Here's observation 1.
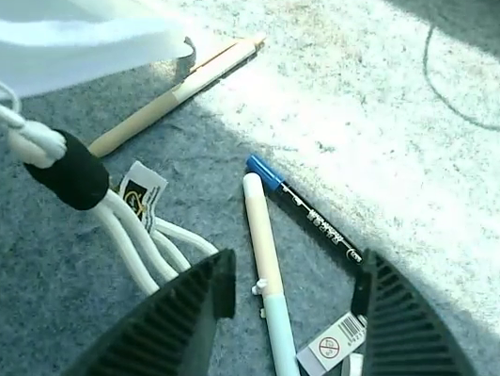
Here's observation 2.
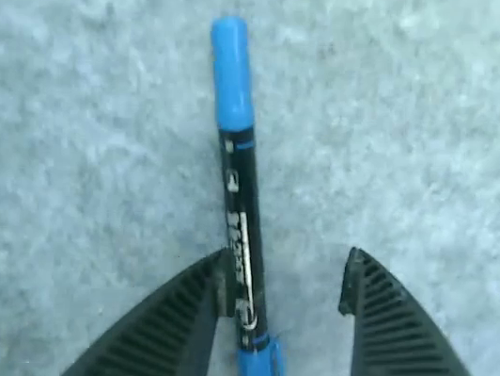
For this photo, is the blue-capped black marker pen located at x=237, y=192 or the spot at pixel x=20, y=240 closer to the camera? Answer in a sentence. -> The closer one is the blue-capped black marker pen located at x=237, y=192.
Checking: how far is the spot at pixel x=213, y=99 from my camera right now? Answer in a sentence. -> It's roughly 4.7 in from the lens.
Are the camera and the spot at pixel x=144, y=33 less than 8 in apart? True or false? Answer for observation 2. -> true
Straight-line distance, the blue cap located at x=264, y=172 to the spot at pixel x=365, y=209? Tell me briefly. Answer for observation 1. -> About 2.5 in.
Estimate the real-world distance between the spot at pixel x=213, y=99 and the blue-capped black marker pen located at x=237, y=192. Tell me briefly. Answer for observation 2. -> About 1.1 in, straight-line.
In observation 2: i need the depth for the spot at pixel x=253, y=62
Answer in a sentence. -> That's 4.5 in.
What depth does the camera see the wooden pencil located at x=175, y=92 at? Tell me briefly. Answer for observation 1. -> About 10.5 in.
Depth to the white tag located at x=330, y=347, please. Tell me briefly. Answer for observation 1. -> Roughly 8.2 in from the viewpoint.
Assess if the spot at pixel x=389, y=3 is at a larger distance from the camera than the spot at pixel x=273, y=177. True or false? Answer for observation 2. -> false
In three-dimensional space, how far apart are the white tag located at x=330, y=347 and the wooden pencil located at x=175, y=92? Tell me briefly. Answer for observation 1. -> About 6.8 in, straight-line.
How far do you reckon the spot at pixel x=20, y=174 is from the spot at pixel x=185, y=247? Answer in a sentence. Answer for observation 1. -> The distance is about 4.2 in.
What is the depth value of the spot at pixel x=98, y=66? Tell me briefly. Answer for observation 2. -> About 4.6 in from the camera.
